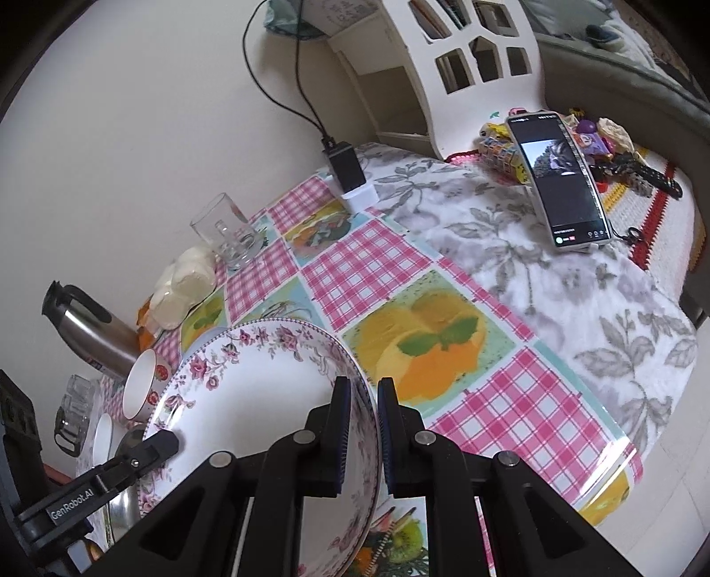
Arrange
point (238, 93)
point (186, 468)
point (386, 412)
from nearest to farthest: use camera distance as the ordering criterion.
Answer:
1. point (386, 412)
2. point (186, 468)
3. point (238, 93)

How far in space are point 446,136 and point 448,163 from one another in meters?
0.051

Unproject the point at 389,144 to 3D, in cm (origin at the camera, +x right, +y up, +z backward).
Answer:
(6.9, 38.8, -54.2)

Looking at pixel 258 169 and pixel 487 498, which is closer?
pixel 487 498

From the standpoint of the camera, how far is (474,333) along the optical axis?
0.213 metres

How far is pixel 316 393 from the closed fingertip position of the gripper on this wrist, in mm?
35

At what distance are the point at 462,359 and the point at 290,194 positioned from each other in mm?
469

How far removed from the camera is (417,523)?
147 mm

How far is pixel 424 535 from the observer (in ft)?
0.455

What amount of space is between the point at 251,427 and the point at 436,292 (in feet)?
0.637

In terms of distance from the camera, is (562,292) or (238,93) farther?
(238,93)

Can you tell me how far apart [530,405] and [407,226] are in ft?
0.797

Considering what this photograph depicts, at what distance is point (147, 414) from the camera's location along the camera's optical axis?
26.0 centimetres

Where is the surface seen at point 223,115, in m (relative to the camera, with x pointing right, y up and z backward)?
(-0.288, 0.418, -0.409)

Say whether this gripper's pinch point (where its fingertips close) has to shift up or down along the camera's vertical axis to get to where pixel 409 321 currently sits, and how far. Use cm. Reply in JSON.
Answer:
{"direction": "up", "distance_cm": 2.9}

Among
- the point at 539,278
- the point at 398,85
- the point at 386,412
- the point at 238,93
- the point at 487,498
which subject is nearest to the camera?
the point at 487,498

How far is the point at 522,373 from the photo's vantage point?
177mm

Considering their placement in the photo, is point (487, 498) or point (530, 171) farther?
point (530, 171)

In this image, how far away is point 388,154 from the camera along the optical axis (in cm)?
46.7

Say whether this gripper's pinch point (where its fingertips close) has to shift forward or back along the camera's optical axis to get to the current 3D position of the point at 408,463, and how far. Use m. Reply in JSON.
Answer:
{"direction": "back", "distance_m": 0.059}

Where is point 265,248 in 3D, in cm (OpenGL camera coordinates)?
(-16.2, 11.1, -44.1)

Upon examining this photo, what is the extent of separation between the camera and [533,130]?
0.205m

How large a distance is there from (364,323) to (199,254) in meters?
0.351

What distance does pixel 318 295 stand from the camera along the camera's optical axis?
314mm

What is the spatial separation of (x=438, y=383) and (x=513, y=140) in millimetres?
267

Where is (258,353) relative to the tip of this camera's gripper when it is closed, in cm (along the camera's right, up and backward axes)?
(-7.0, 0.9, -4.7)

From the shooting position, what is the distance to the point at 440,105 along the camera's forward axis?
1.043 feet
